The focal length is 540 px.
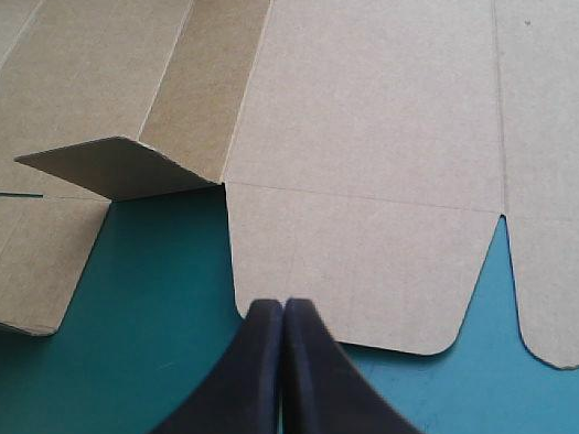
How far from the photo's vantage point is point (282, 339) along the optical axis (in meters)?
0.10

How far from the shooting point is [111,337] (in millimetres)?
343

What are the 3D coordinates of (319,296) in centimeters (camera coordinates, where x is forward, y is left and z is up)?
(33.5, -1.8, -4.9)

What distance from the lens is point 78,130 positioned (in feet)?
1.47

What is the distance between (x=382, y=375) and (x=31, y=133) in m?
0.34

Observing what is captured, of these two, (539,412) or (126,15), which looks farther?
(126,15)

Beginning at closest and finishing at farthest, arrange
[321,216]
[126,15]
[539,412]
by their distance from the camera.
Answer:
[539,412] < [321,216] < [126,15]

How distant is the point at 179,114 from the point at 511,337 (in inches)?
11.38

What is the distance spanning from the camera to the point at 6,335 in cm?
35.8

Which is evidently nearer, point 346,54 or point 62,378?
point 62,378

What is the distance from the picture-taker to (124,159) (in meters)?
0.32

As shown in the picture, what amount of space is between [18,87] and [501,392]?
1.509 feet

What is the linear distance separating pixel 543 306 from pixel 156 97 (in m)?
0.33

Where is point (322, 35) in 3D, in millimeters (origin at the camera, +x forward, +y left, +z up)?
(466, -28, 156)

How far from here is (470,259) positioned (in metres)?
0.33

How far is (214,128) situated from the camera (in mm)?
421

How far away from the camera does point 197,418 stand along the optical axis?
0.245ft

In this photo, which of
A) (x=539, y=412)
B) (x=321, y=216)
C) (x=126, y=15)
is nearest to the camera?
(x=539, y=412)

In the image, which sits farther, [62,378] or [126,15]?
[126,15]

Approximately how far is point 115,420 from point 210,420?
0.27 metres

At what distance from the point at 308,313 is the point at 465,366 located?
216 mm

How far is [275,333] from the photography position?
10.2cm

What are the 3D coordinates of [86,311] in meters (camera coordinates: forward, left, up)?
(0.356, 0.132, -0.061)
